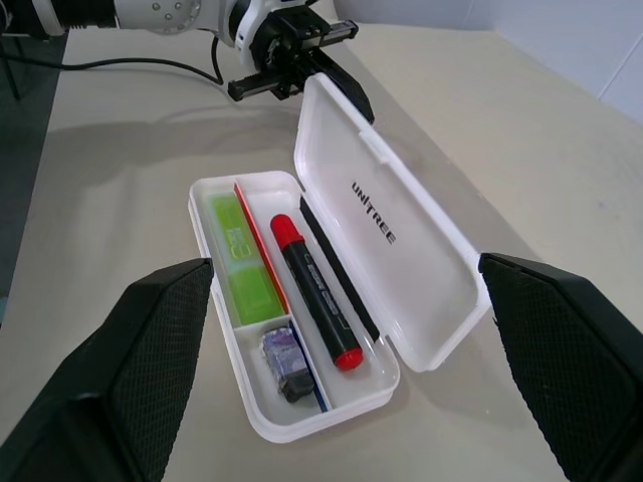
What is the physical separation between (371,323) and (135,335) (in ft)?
0.686

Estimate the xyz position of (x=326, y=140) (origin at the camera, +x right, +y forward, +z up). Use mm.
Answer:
(7, 293, 75)

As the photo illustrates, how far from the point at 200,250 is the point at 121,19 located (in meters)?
0.189

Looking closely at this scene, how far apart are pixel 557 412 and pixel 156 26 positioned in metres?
0.356

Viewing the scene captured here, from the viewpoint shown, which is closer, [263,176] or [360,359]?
[360,359]

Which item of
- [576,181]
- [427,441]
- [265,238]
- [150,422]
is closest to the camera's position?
[150,422]

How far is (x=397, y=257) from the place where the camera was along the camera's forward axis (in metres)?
0.246

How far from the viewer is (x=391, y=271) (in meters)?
0.255

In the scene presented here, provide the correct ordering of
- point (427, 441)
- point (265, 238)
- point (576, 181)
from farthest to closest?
point (576, 181)
point (265, 238)
point (427, 441)

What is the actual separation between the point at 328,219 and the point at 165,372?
24.4 centimetres

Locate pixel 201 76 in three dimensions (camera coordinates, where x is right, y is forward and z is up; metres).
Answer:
(-0.128, 0.440, 0.184)

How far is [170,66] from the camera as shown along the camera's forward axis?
446mm

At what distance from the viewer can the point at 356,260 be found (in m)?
0.287

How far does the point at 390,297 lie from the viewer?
260mm

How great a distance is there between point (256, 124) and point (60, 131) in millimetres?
176

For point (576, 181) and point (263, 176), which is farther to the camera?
point (576, 181)

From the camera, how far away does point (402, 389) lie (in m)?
0.235

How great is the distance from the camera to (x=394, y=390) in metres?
0.232

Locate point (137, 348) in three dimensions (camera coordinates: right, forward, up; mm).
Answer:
(-28, 62, -17)

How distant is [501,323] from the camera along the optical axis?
9.2 centimetres

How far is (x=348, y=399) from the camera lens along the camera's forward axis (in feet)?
0.733

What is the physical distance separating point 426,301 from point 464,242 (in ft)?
0.159
